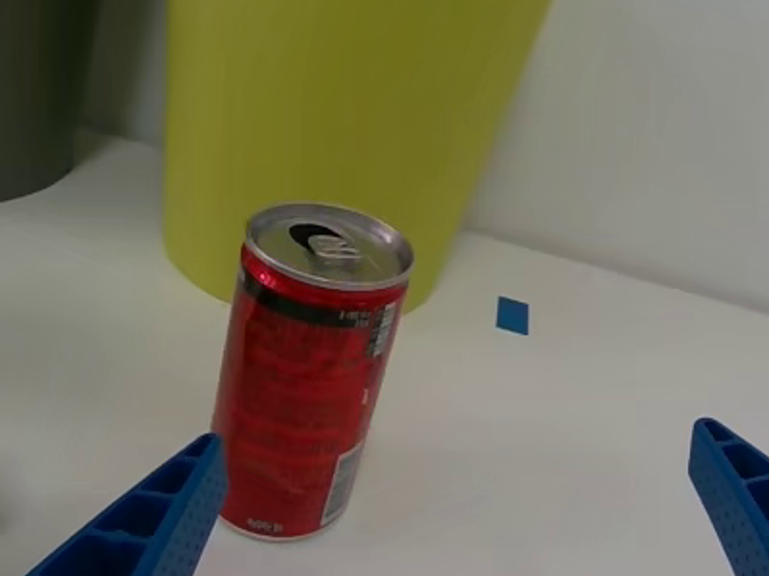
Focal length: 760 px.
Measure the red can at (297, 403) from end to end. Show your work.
Physical size ~ 11.2 cm
Opposite edges: (271, 538), (337, 207)
Size in the image = sqrt((337 - 271)**2 + (538 - 207)**2) = 338 px
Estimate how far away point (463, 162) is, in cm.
37.8
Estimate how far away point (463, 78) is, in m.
0.34
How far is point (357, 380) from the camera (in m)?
0.23
